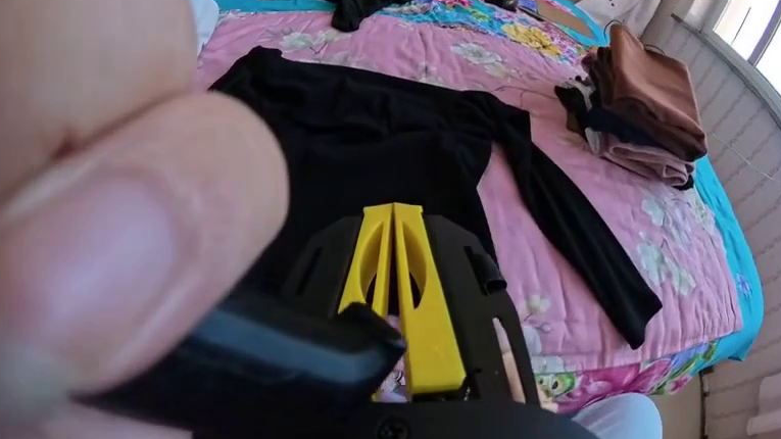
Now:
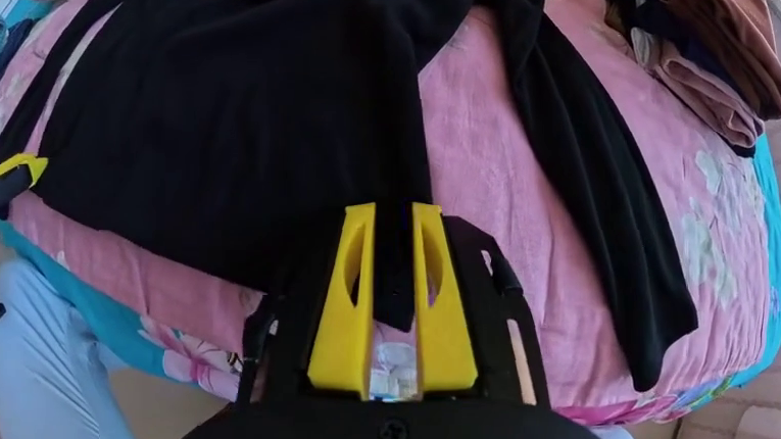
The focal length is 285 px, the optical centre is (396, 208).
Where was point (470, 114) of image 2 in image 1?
[505, 215]
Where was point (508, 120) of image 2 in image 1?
[525, 215]
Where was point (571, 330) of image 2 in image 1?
[582, 319]
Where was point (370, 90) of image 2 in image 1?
[454, 208]
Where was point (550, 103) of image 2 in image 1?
[545, 200]
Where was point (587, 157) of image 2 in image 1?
[569, 226]
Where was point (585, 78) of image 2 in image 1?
[561, 179]
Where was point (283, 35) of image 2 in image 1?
[390, 173]
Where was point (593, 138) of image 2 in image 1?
[571, 215]
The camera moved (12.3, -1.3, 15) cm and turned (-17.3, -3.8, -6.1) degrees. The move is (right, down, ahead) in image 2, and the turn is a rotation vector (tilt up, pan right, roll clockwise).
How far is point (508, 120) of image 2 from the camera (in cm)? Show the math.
In image 1: (525, 215)
Lens distortion: too large to triangulate
Estimated depth ≈ 20.7 cm
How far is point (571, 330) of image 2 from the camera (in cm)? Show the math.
In image 1: (582, 319)
Lens distortion: too large to triangulate
Estimated depth ≈ 17.4 cm
